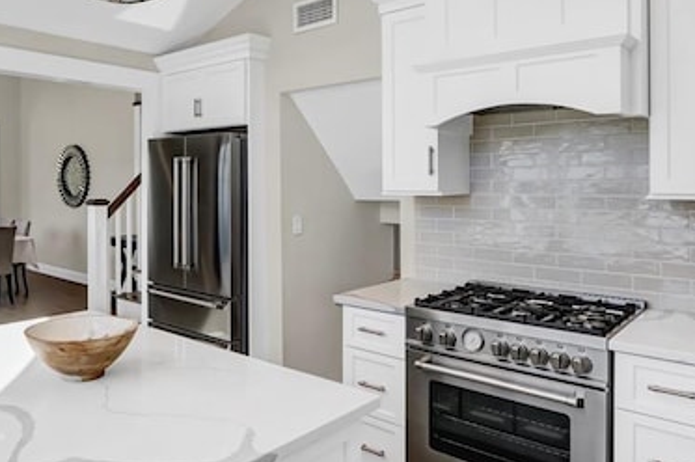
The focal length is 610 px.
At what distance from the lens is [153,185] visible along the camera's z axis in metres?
4.26

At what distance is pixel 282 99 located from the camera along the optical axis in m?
3.91

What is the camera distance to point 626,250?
2860 millimetres

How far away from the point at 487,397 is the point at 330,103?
2.10m

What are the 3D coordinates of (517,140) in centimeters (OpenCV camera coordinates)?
(85, -47, 314)

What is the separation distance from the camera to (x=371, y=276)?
460 centimetres

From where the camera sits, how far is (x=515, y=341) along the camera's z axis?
2.48 m

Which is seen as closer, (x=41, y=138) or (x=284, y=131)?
(x=284, y=131)

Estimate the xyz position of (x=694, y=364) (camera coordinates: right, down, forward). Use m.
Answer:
(1.12, 0.43, 2.15)

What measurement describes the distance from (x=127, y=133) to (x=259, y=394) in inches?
271

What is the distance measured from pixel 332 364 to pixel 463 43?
2543mm

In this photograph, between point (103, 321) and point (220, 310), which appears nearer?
point (103, 321)

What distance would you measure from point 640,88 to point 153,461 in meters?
2.14

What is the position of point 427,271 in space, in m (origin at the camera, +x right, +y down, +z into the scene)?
(0.44, 0.22, 3.49)

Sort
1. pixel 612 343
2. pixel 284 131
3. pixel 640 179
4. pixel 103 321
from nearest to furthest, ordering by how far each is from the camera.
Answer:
1. pixel 103 321
2. pixel 612 343
3. pixel 640 179
4. pixel 284 131

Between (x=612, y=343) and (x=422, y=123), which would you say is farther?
(x=422, y=123)

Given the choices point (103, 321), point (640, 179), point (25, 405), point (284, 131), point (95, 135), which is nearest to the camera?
point (25, 405)

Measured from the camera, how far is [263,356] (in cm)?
406

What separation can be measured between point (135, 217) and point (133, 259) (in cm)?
46

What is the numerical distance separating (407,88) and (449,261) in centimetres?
99

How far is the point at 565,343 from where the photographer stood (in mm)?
2374

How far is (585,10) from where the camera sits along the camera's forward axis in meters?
2.38

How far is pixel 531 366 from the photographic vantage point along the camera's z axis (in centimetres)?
245
